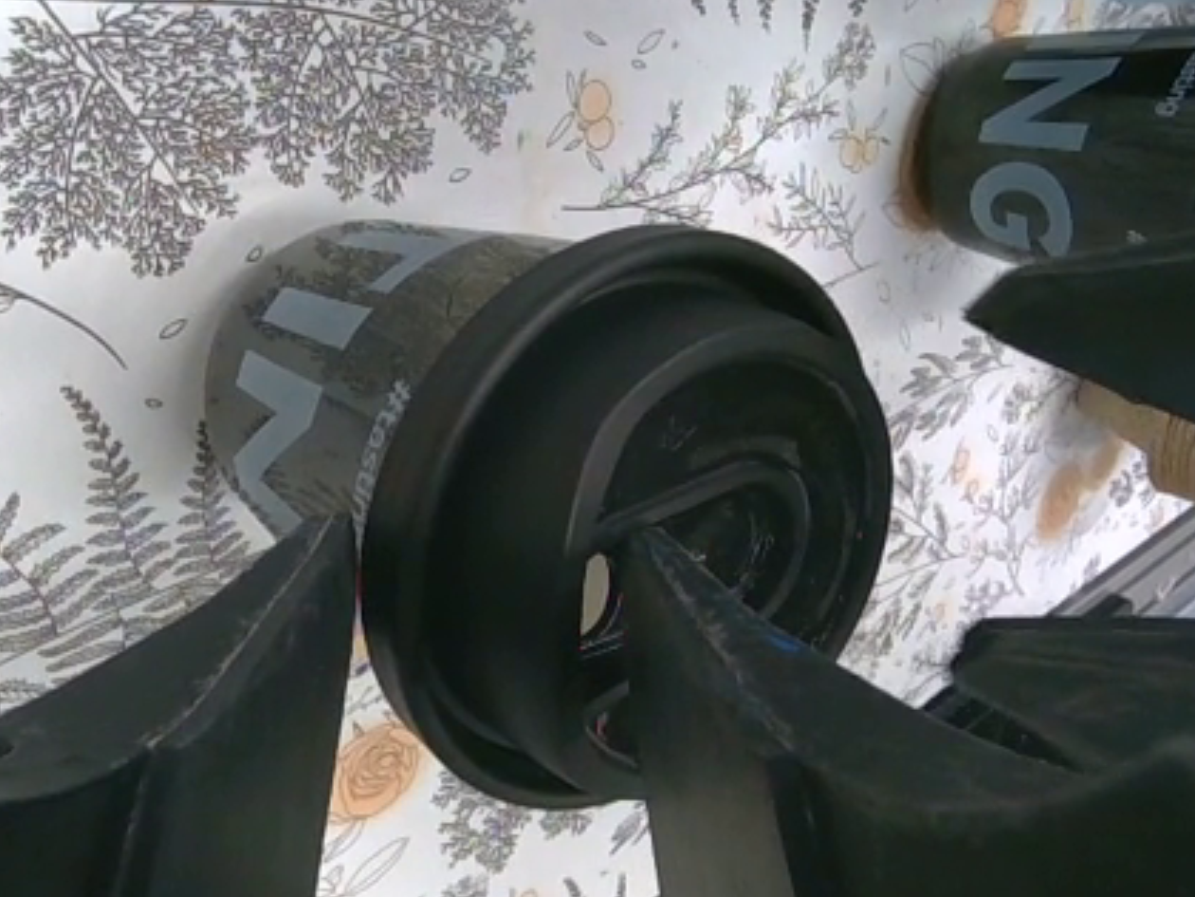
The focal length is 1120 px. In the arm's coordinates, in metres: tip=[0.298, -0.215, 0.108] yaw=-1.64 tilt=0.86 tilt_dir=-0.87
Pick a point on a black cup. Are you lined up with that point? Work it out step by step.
Black cup: pixel (510, 402)
Where the gripper would land if lowered straight down: (274, 434)
Error right in the image ≈ 0.001 m
Error up in the image ≈ 0.021 m
Image right, in the arm's axes = (cos(yaw), sin(yaw)) = (cos(-1.64), sin(-1.64)) = (-0.069, -0.998)
Image up, in the arm's axes = (-sin(yaw), cos(yaw)) = (0.998, -0.069)
Move = error right · image right + error up · image up = 0.001 · (-0.069, -0.998) + 0.021 · (0.998, -0.069) = (0.021, -0.002) m
Target = tip + move = (0.298, -0.215) + (0.021, -0.002) = (0.319, -0.217) m
Length of the move = √(0.021² + (-0.002)²) = 0.021 m
Lined up (within 0.02 m)? 0.021 ≥ 0.02, so no
